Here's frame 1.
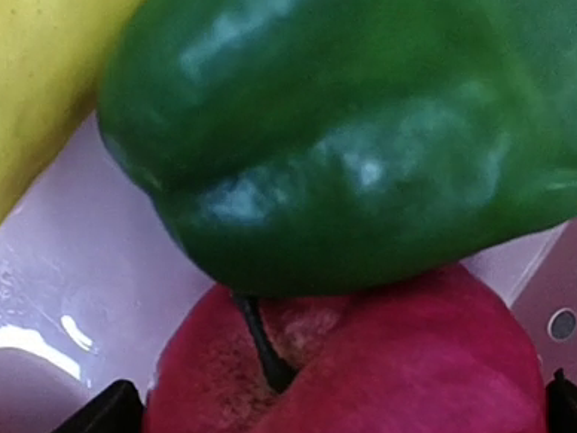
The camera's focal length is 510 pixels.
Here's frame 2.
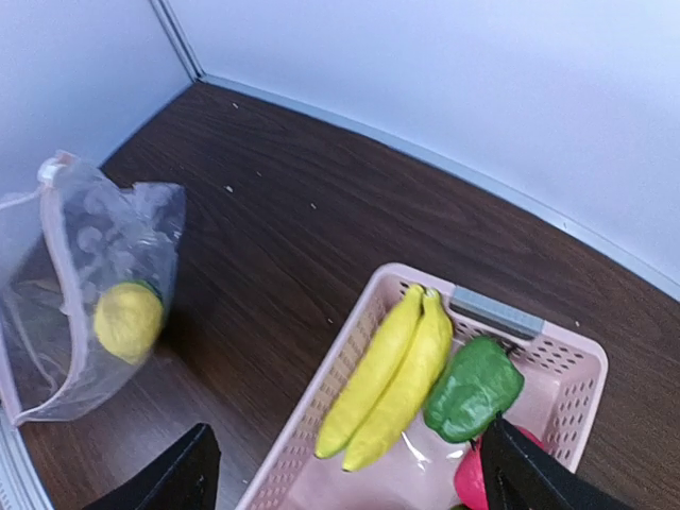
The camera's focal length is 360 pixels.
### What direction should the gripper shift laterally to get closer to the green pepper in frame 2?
Right

